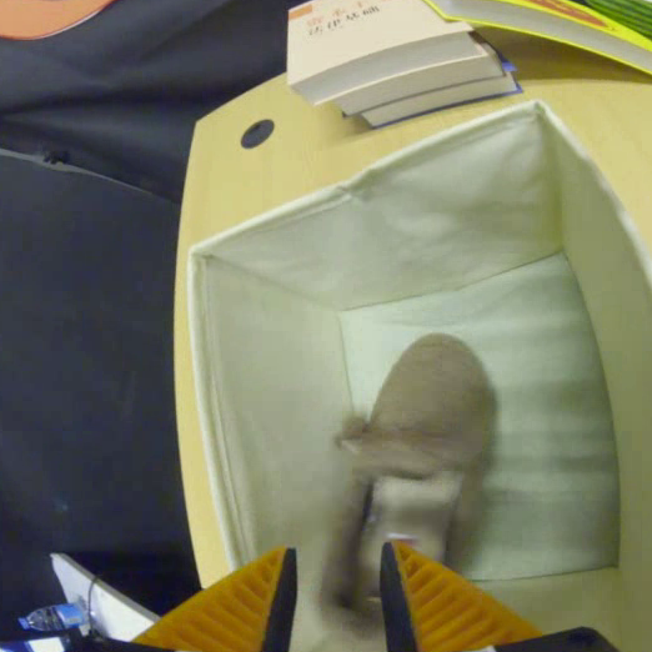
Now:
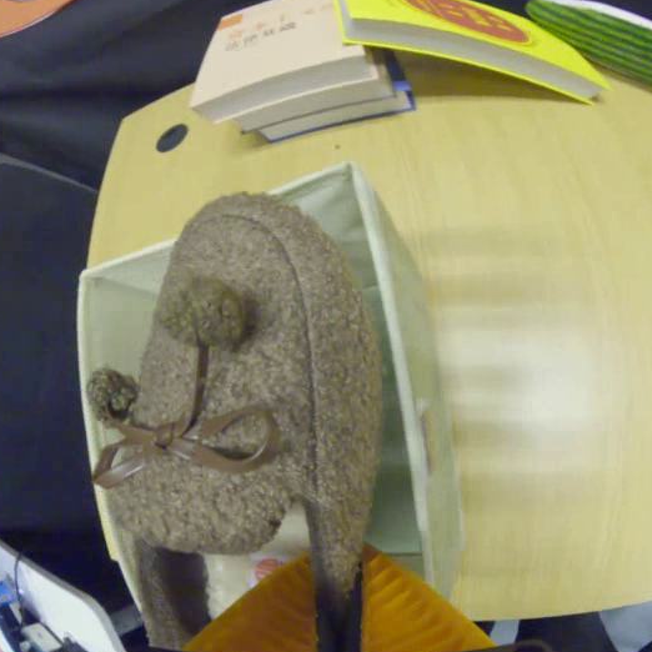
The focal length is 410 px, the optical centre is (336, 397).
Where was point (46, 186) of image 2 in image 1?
[118, 196]
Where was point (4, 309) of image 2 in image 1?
[81, 322]
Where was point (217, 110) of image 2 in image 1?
[320, 89]
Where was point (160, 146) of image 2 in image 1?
[245, 143]
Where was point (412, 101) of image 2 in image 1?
[517, 83]
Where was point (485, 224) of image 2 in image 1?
[626, 202]
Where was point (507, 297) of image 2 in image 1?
out of view
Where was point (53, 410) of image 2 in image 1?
[138, 428]
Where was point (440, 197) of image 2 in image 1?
hidden
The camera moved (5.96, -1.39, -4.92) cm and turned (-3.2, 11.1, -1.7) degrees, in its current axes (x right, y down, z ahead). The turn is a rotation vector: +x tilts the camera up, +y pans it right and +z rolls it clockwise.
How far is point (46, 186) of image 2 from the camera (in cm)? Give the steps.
Same point in image 1: (118, 196)
Lens distortion: too large to triangulate
Estimated depth ~ 59.5 cm
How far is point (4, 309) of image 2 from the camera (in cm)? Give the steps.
Same point in image 1: (81, 322)
Lens distortion: too large to triangulate
Estimated depth ~ 62.0 cm
